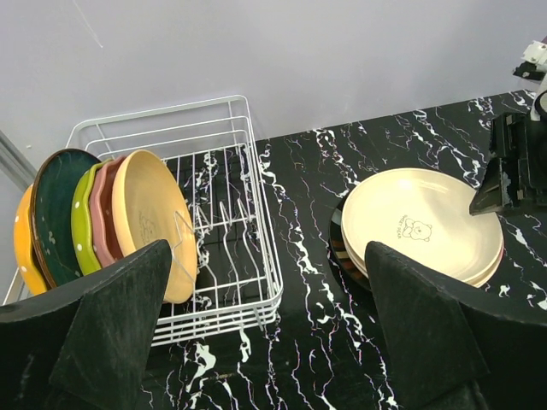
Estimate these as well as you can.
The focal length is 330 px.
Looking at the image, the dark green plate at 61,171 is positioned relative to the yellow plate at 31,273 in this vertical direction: up.
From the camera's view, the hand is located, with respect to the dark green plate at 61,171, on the right.
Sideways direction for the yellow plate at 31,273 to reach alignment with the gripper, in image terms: right.
